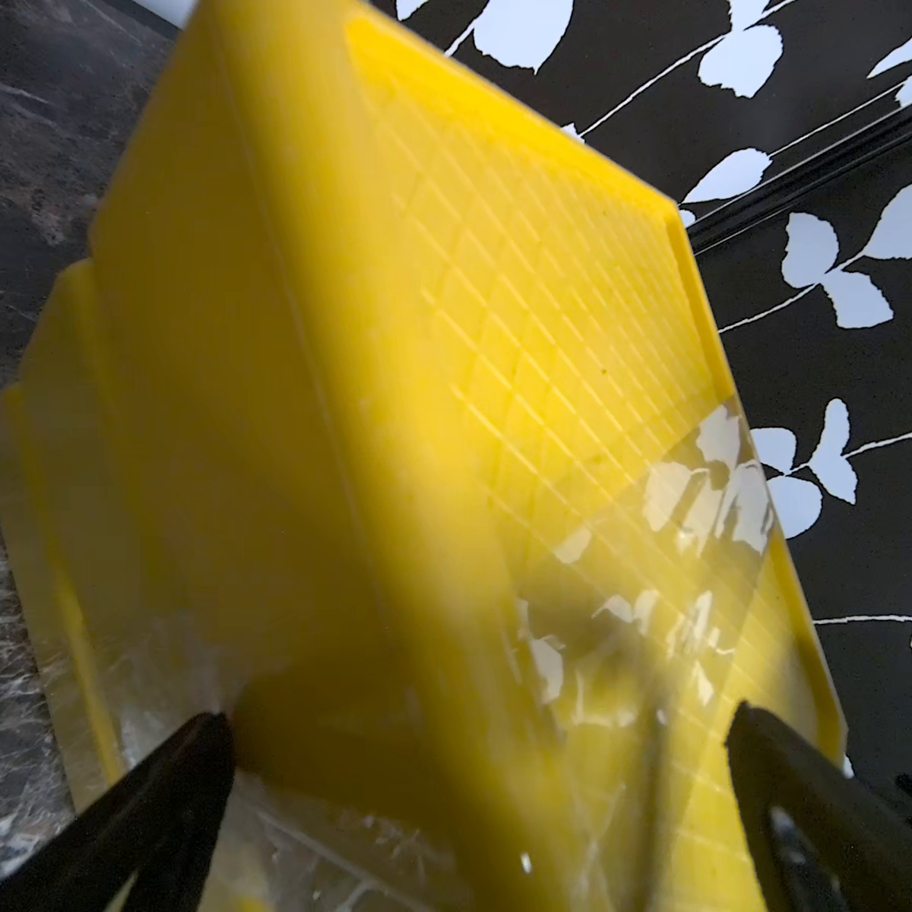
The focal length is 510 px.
By how much, and which way, is the yellow box at pixel (x=377, y=479) off to the side of the gripper, in inches?
Left 0.5 inches
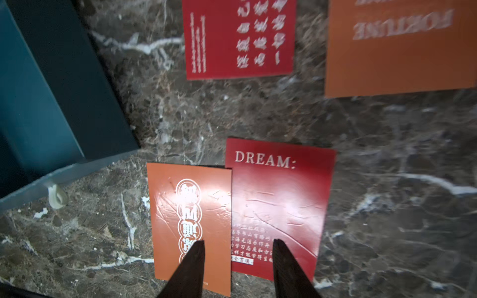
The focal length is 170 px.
By how much, and which way, is the orange card at pixel (x=189, y=190) off to the side of the gripper, in inches?
Left 2.0 inches
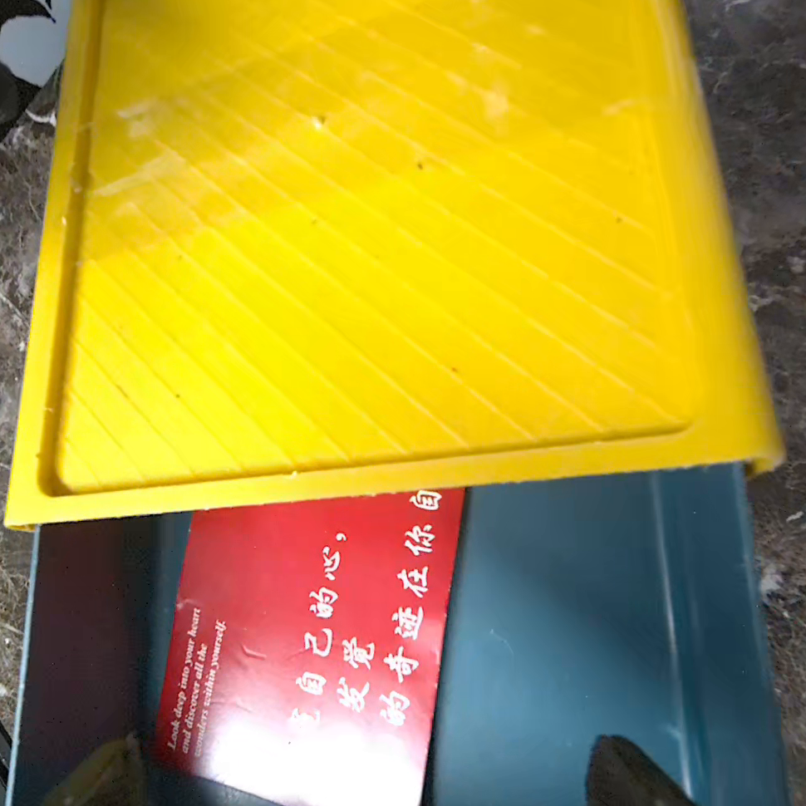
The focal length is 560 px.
By how much, and which way, is the red postcard at pixel (x=315, y=588) off to the side of the gripper, in inches?
Left 0.6 inches
